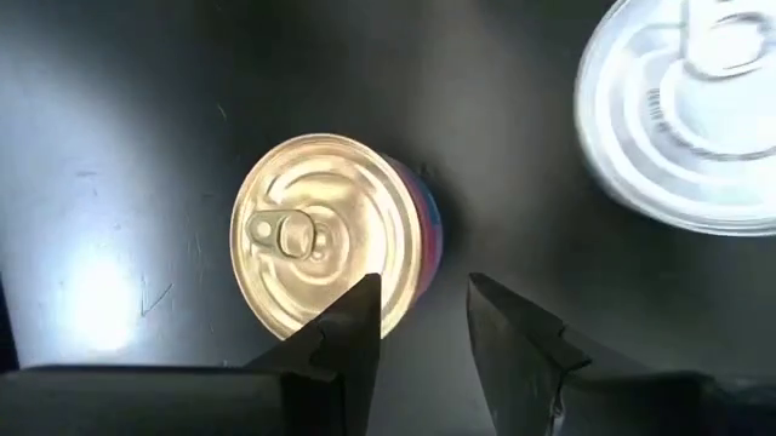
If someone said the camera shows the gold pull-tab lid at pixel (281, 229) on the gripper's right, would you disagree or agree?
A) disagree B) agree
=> A) disagree
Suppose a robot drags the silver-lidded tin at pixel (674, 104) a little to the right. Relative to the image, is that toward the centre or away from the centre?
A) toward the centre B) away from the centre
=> B) away from the centre
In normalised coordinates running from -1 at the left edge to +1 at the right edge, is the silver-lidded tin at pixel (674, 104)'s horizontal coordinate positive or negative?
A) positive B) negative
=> A) positive
